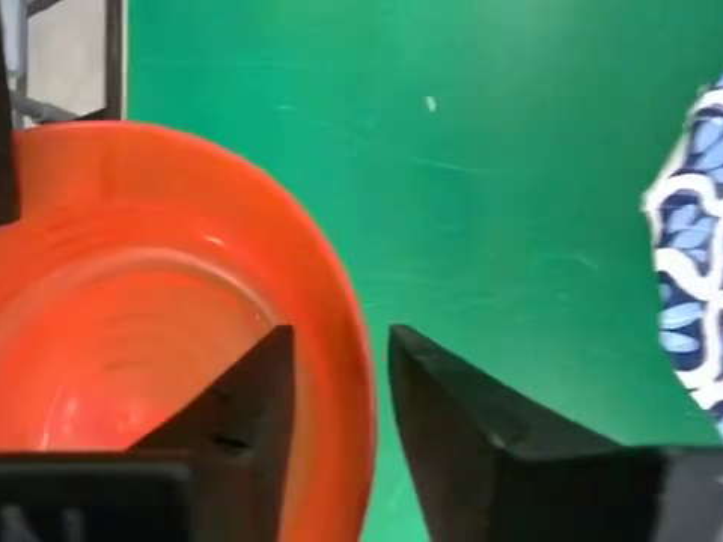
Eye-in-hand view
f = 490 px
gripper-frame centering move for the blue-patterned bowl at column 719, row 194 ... Right 11.8cm; up 2.5cm.
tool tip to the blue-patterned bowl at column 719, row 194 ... 13.2cm.
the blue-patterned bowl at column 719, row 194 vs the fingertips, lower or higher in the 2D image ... Higher.
